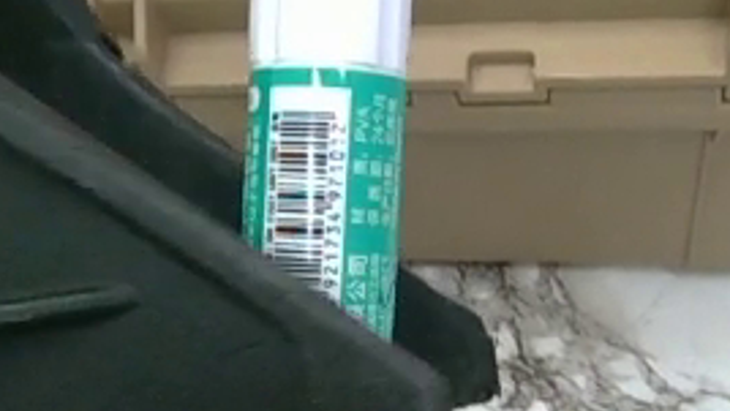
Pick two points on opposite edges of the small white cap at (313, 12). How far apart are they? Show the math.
Physical size ≈ 1.8 cm
Opposite edges: (252, 9), (410, 18)
Apparent size = √((410 - 252)² + (18 - 9)²) = 158 px
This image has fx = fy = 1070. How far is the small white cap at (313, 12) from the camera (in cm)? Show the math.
Distance = focal length · physical size / apparent size = 1070 · 1.8 / 158 = 12.2 cm
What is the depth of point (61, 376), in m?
0.111
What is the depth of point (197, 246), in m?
0.107
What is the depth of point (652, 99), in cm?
36.5
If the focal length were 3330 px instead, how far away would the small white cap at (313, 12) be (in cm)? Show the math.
Distance = focal length · physical size / apparent size = 3330 · 1.8 / 158 = 37.9 cm
